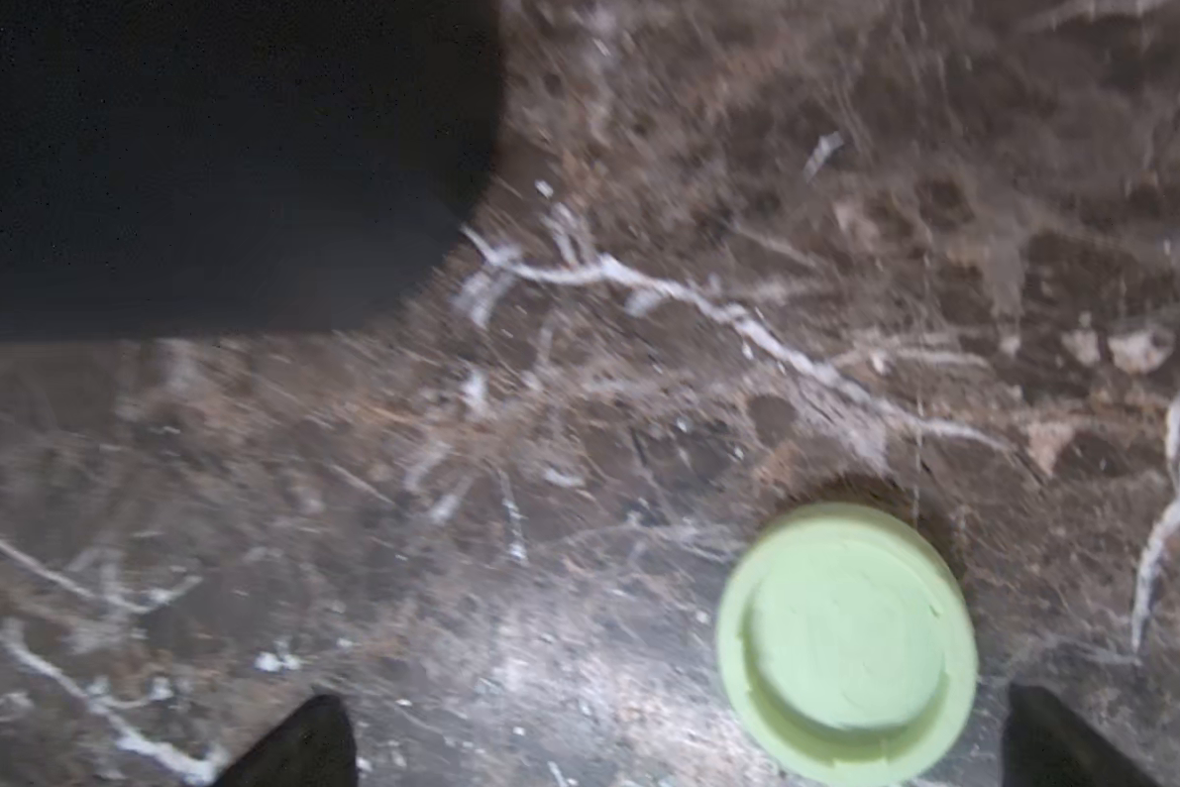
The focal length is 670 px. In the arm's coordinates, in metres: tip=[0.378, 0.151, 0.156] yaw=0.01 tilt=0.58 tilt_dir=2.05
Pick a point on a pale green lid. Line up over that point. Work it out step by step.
Pale green lid: at (848, 643)
Going straight down, the gripper lands at: (788, 538)
Offset right in the image ~ 0.018 m
Offset up in the image ~ -0.032 m
Image right, in the arm's axes = (cos(yaw), sin(yaw)) = (cos(0.01), sin(0.01)) = (1.000, 0.010)
Image up, in the arm's axes = (-sin(yaw), cos(yaw)) = (-0.010, 1.000)
Move = offset right * image right + offset up * image up = 0.018 * (1.000, 0.010) + (-0.032) * (-0.010, 1.000) = (0.018, -0.032) m
New position = tip + move = (0.378, 0.151) + (0.018, -0.032) = (0.396, 0.119) m
Distance to move = sqrt(0.018**2 + (-0.032)**2) = 0.037 m
Lined up before the move (within 0.02 m)? 0.037 >= 0.02, so no
